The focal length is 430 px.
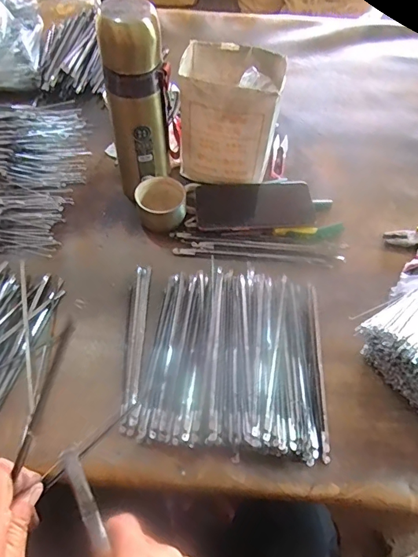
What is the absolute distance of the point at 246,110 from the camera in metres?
0.496

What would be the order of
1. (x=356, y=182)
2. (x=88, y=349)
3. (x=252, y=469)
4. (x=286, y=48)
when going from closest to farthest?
(x=252, y=469) < (x=88, y=349) < (x=356, y=182) < (x=286, y=48)

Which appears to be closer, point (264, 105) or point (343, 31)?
point (264, 105)

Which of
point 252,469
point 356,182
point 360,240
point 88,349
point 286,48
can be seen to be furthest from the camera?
point 286,48

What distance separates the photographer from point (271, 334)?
460 mm

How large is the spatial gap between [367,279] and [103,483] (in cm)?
37.4

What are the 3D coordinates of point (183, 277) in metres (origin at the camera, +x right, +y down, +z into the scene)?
(-0.030, -0.001, 0.515)

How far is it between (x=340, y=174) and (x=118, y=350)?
1.368 feet

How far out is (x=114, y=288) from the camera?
51.7 cm

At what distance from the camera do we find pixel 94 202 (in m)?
0.592

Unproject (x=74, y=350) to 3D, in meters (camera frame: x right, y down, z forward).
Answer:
(-0.145, 0.078, 0.465)

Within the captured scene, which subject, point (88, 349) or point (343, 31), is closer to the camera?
point (88, 349)

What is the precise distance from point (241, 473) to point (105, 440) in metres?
0.136

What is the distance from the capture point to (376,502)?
0.396 meters

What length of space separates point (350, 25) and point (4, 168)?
736mm

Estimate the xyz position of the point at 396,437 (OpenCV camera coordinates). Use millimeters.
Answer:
(187, 158, 427)

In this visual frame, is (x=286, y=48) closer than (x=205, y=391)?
No

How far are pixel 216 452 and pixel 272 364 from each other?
0.333 feet

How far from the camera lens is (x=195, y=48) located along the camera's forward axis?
537mm

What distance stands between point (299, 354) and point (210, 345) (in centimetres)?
9.4

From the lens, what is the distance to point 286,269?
53.6cm

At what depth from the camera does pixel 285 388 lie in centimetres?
42.1

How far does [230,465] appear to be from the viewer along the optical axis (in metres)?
0.410
